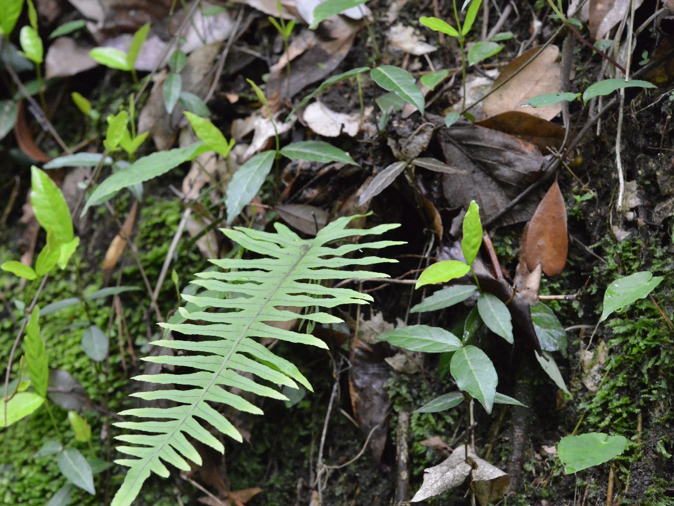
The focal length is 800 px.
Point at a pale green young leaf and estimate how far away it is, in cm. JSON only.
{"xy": [143, 172], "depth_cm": 54.9}
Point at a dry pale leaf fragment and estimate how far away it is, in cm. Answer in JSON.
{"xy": [460, 472], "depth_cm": 45.1}
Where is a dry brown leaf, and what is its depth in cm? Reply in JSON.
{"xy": [491, 171], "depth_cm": 52.5}
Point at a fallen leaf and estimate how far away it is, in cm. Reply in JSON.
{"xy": [370, 396], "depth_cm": 51.5}
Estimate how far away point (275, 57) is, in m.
0.674
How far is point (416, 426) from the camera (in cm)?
49.5
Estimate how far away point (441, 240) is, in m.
0.515
